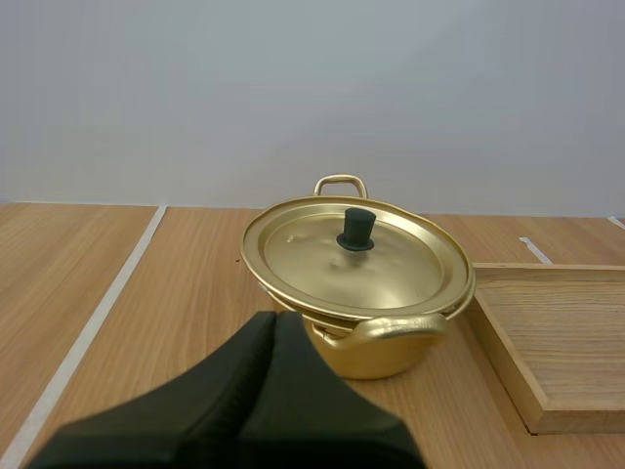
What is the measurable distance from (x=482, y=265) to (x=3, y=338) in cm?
40.8

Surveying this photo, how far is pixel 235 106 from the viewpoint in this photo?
1.376 ft

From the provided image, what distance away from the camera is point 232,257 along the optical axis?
395mm

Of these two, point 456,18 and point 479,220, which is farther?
point 479,220

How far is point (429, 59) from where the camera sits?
1.332ft

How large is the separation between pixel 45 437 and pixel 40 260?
8.12 inches

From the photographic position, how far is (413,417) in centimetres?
24.9

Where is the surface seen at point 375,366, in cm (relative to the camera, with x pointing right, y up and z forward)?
(3.8, -8.9, 25.4)

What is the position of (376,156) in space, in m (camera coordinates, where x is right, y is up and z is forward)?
(0.069, 0.093, 0.462)

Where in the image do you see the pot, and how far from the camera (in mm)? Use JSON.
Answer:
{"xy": [376, 353], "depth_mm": 240}

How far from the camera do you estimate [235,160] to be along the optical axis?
454 millimetres

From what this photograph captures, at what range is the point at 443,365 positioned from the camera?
0.288 meters

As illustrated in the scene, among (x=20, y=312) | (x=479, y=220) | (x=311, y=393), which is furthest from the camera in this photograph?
(x=479, y=220)

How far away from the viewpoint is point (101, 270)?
361 millimetres

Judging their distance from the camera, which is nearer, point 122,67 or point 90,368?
point 90,368

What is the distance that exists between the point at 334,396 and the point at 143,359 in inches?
10.06

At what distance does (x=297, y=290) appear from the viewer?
239 millimetres

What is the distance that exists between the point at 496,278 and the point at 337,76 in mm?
267
